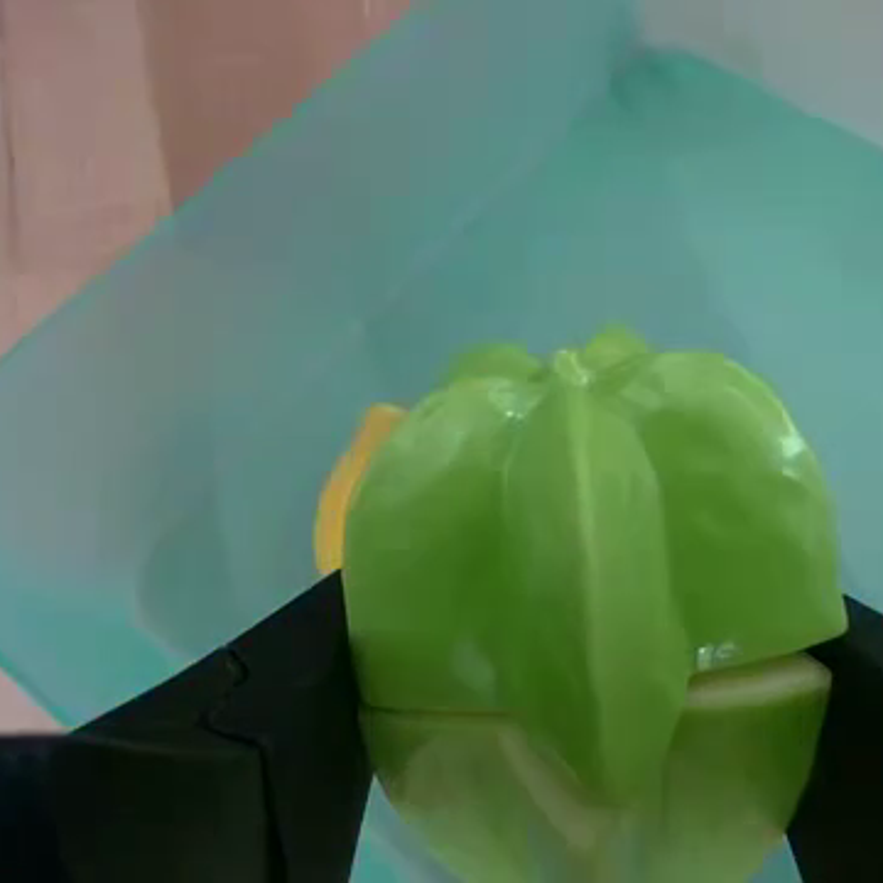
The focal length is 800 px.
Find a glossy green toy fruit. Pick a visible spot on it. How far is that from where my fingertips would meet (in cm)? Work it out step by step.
Where the fingertips would meet: at (569, 588), depth ≈ 11.0 cm
Glossy green toy fruit: at (594, 535), depth ≈ 6.6 cm
Forward = object depth − fingertip depth = 6.6 − 11.0 = -4.4 cm
Right of the fingertips ≈ -0.2 cm
Down from the fingertips ≈ -1.2 cm
Straight-line distance = √(forward² + right² + down²) = √((-4.4)² + (-0.2)² + (-1.2)²) = 4.6 cm
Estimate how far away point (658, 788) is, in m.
0.075
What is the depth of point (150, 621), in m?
0.187
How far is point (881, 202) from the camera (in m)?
0.231
